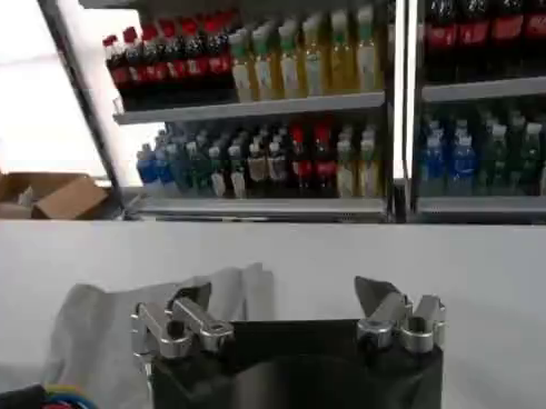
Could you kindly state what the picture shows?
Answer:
The picture shows a robotic gripper over a white surface with a piece of grey fabric on it, in front of shelves stocked with bottled drinks.
Has the spot at column 22, row 51 got more than 3 feet of space between it and the camera?
Answer:
Yes
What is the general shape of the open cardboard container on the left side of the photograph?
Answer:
The cardboard container is box-shaped, with straight sides and an open top.
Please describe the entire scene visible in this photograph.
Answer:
A black gripper with metallic linkages is positioned above a white surface, with a crumpled grey cloth lying to the left. Behind the surface, shelves hold rows of bottled drinks in various colours. An open cardboard box stands at the far left.
Please tell me whether the spot at column 18, row 29 or the spot at column 236, row 142 is farther from the camera.
Answer:
spot at column 18, row 29
Which has the larger depth value, the spot at column 30, row 21 or the point at column 103, row 332?
Answer:
spot at column 30, row 21
